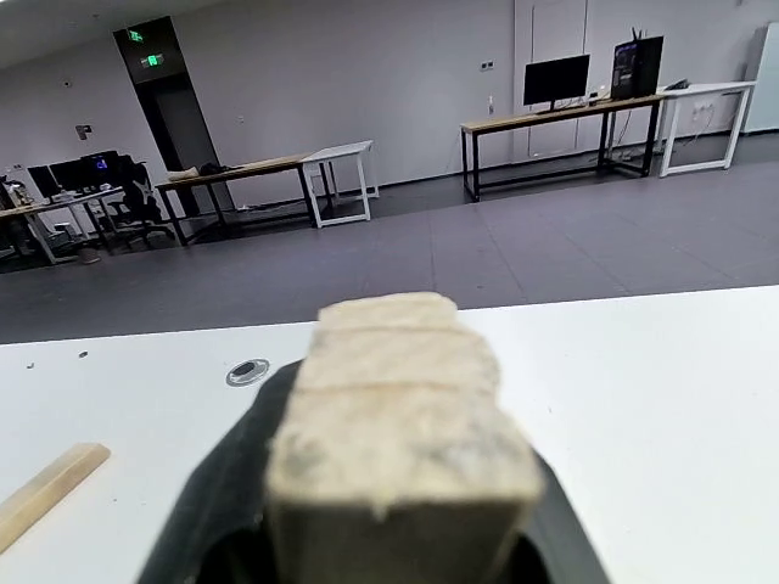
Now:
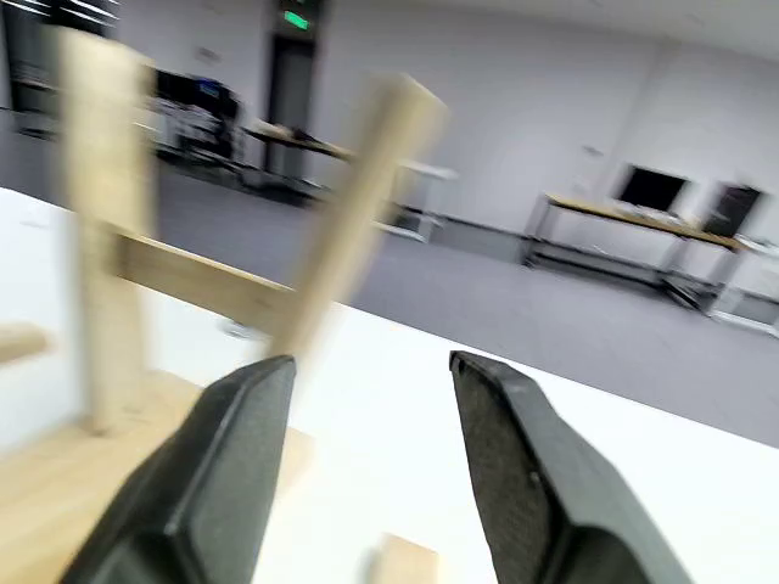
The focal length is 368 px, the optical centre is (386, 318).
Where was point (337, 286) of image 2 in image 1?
moved
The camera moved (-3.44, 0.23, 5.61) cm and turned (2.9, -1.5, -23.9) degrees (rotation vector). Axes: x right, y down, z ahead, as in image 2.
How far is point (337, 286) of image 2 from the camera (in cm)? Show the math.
In image 1: it moved, so can't triangulate
Depth ≈ 16.5 cm
